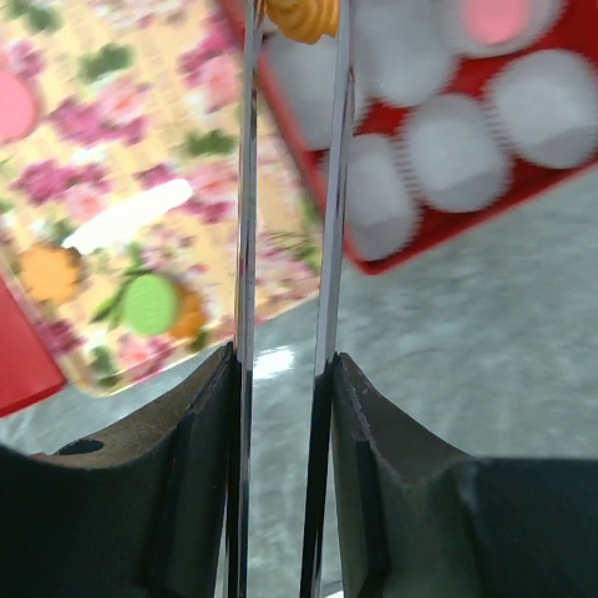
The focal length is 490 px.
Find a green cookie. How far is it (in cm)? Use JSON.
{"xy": [151, 302], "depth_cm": 34.4}
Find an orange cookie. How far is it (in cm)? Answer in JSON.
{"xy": [49, 267], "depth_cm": 34.1}
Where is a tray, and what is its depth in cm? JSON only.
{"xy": [99, 196], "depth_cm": 34.4}
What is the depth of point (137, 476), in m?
0.060
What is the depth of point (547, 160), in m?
0.327
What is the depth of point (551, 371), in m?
0.393
